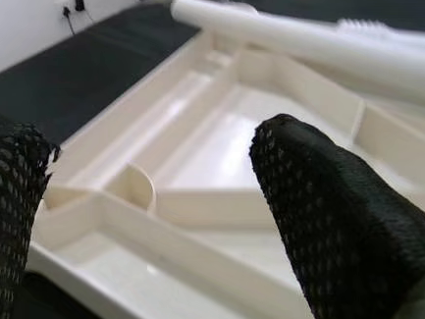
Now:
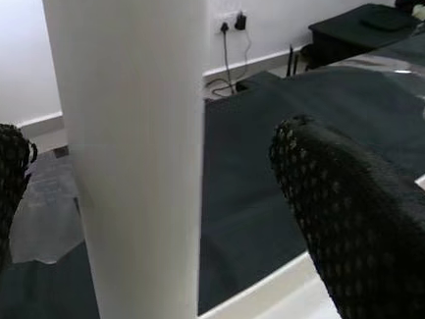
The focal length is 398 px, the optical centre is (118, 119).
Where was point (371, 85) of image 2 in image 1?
[156, 17]
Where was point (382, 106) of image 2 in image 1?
[163, 28]
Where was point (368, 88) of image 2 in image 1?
[154, 19]
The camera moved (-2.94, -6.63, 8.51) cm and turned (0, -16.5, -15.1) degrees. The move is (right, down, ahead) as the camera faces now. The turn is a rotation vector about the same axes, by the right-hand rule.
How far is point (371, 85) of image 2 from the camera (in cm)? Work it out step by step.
Same point in image 1: (156, 17)
Lens distortion: small
Without the rotation = (156, 17) rotated by (0, 16.5, 15.1) degrees = (306, 39)
Disparity in x = 306 - 371 = -65 px
Pixels from centre = 306 - 118 = 188 px
Depth = (focal length × move right - pixels from centre × move ahead) / disparity = (398 × (-2.94) - 188 × 8.51) / (-65) = (-1170.12 - 1599.88) / (-65) = -2770 / (-65) = 42.6 cm
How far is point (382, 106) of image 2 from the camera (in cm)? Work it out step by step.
Same point in image 1: (163, 28)
Lens distortion: small
Without the rotation = (163, 28) rotated by (0, 16.5, 15.1) degrees = (310, 52)
Disparity in x = 310 - 382 = -72 px
Pixels from centre = 310 - 118 = 192 px
Depth = (focal length × move right - pixels from centre × move ahead) / disparity = (398 × (-2.94) - 192 × 8.51) / (-72) = (-1170.12 - 1633.92) / (-72) = -2804.04 / (-72) = 38.9 cm
